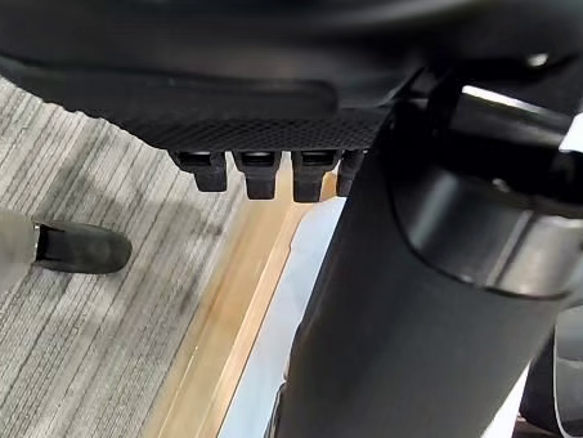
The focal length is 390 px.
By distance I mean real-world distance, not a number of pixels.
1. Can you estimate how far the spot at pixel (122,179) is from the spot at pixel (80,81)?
0.540 m
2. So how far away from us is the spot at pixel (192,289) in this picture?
0.589 m
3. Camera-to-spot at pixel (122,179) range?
0.554 m
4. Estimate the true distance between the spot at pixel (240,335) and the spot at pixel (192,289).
0.159 m
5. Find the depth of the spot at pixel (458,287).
0.056 m
